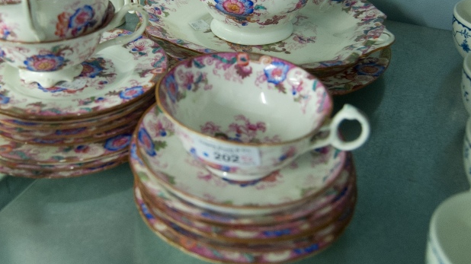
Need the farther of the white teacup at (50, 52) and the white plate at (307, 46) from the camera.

white plate

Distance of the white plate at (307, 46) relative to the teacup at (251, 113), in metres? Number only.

0.148

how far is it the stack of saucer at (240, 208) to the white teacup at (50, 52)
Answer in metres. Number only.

0.180

